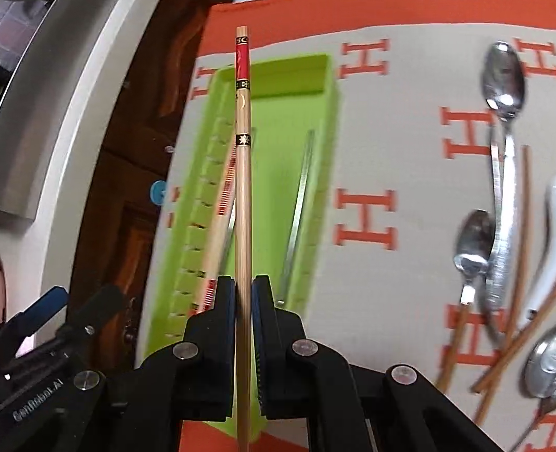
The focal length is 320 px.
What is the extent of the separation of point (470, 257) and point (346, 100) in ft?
0.540

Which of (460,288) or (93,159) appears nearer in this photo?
(460,288)

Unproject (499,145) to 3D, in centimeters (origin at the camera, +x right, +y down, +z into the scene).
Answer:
(17.2, -5.8, 19.6)

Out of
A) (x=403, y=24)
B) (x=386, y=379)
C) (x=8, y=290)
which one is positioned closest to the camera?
(x=386, y=379)

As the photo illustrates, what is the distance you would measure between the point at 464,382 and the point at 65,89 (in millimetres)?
506

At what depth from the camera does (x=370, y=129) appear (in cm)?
24.6

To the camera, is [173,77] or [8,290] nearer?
[8,290]

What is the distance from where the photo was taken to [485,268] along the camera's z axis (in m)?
0.186

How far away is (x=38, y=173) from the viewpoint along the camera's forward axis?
29.4cm

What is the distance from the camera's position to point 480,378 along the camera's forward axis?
171 millimetres

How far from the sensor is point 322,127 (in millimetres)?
214

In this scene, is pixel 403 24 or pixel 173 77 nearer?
pixel 403 24

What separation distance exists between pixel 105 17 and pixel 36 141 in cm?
21.7

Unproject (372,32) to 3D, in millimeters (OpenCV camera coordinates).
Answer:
(98, -186, 261)

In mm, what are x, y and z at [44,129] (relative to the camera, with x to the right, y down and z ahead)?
(-278, -115, 295)

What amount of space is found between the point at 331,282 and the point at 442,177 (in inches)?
4.52

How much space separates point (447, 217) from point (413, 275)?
0.160 ft

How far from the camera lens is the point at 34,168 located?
28.9 centimetres

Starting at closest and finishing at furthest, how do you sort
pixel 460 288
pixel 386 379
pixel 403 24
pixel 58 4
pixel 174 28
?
pixel 386 379
pixel 460 288
pixel 403 24
pixel 58 4
pixel 174 28

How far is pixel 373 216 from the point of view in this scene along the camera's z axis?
0.233 metres

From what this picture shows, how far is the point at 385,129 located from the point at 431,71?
7.2cm

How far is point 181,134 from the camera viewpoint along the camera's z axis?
338 millimetres

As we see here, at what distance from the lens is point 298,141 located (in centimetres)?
27.2
